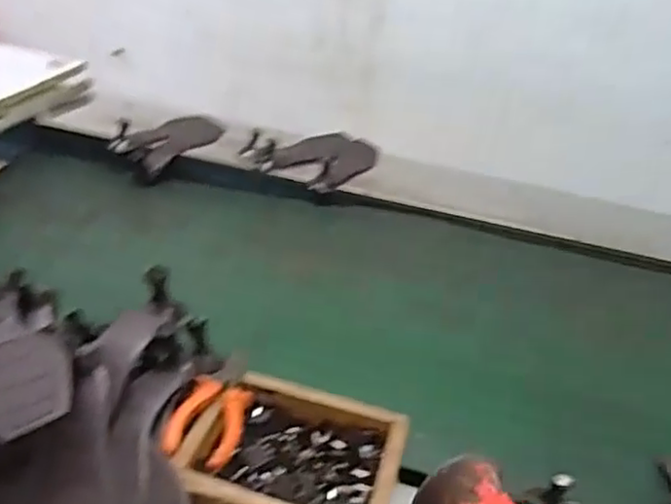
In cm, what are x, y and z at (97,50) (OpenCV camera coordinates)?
(-82.7, -70.2, 226.5)

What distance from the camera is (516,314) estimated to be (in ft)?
2.77

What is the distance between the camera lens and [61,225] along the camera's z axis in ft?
3.39

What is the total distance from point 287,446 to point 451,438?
214 millimetres

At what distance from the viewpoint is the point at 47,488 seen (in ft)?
1.67

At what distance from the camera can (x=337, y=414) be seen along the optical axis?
61.9cm

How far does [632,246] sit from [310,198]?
545 mm

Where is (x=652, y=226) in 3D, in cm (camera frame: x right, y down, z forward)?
(55.9, -4.6, 115.0)

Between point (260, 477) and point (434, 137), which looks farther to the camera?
point (434, 137)

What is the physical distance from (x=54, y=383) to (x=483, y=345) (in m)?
0.50

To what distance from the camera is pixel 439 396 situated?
0.77 m

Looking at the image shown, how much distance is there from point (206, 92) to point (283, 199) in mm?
1256

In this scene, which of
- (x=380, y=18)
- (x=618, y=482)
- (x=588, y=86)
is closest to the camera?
(x=618, y=482)

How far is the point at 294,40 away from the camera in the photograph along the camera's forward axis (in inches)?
83.43

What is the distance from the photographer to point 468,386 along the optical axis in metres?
0.78

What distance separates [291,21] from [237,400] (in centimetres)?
174.3

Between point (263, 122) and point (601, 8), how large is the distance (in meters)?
1.30

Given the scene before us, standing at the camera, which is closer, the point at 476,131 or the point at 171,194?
the point at 171,194

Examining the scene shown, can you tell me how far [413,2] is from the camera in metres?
2.63

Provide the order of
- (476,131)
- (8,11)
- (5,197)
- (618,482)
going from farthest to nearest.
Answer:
(476,131) → (8,11) → (5,197) → (618,482)

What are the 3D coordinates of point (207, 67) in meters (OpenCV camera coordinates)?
(-0.439, -0.633, 2.237)

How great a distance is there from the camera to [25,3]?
2183mm

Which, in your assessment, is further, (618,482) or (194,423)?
(618,482)
